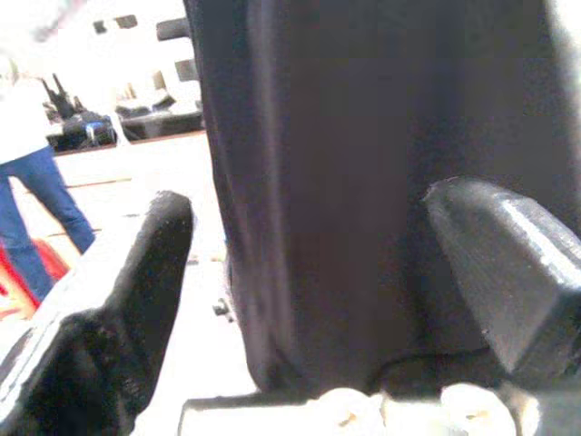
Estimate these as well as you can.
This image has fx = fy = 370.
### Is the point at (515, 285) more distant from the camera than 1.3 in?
Yes

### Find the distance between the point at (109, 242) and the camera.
2.9 in

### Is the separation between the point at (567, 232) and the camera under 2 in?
No

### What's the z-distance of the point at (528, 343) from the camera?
2.6 in

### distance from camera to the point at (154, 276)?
2.7 in

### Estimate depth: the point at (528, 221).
2.7 in

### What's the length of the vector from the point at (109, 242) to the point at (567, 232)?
3.4 in

